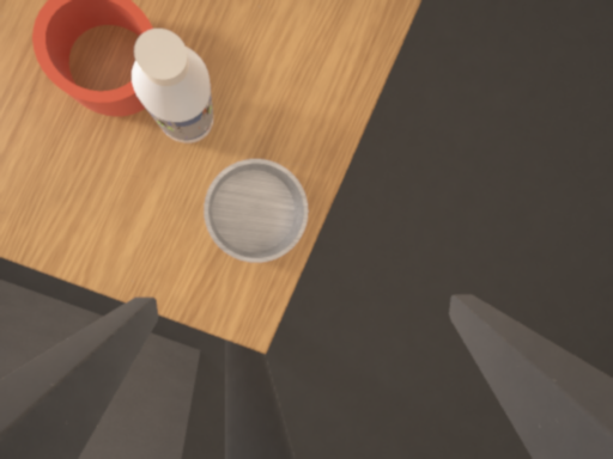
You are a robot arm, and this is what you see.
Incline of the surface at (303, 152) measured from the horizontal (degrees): 0°
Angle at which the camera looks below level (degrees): 78°
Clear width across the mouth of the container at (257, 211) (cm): 9 cm
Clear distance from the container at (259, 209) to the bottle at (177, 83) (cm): 4 cm
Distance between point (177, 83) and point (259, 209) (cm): 17 cm
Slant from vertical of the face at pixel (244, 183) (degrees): 90°
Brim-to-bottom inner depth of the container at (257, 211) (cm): 4 cm
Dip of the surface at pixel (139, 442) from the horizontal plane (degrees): 90°
